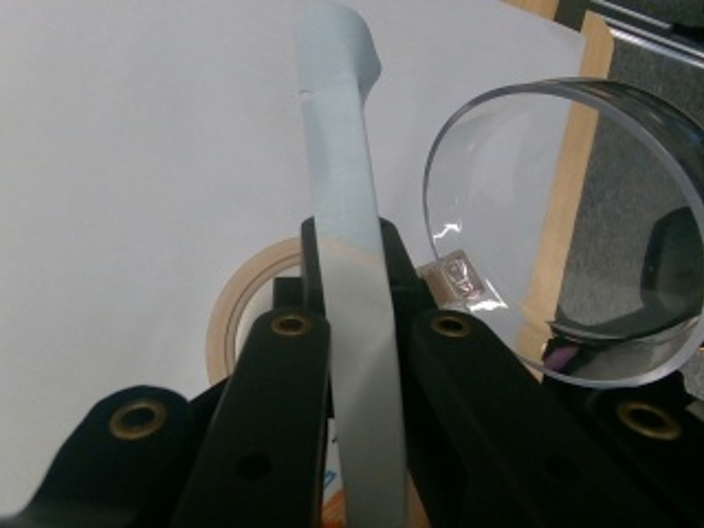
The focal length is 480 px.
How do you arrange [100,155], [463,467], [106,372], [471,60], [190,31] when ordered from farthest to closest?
[471,60], [190,31], [100,155], [106,372], [463,467]

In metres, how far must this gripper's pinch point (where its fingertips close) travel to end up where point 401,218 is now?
0.175

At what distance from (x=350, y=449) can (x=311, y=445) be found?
2.6 cm

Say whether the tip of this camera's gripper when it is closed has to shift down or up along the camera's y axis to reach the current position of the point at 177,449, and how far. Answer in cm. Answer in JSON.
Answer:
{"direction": "down", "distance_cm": 2.1}

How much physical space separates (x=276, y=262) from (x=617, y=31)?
1.285m

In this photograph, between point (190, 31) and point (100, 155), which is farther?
point (190, 31)

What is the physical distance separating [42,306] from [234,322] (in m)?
0.141

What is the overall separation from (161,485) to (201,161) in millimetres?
237

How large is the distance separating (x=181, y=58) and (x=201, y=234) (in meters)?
0.109

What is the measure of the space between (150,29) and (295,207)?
0.460 feet

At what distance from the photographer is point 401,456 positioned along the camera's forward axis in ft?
0.257

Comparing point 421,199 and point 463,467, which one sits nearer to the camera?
point 463,467

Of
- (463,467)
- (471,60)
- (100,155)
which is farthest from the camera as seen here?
(471,60)

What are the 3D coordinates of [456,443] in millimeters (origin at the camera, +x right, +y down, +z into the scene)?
(13, 23, 63)

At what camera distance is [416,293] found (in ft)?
0.304

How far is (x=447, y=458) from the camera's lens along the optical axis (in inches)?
2.67

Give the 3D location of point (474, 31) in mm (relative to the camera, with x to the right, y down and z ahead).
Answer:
(78, -151, 316)

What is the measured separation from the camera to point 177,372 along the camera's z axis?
0.240m

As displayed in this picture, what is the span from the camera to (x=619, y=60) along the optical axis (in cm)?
113.6

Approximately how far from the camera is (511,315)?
15.6cm

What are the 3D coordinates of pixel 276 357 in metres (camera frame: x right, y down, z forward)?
(-0.011, 0.014, 0.071)

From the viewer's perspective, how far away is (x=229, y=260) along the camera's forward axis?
257mm

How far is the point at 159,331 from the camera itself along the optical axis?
24.3cm

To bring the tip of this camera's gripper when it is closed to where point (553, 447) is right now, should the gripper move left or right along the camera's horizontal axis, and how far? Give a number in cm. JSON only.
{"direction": "right", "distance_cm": 2.2}

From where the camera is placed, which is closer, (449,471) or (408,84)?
(449,471)

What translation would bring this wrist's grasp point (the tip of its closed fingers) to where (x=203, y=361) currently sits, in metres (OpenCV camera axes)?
(-0.078, 0.049, 0.132)

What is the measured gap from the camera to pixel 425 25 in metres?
0.310
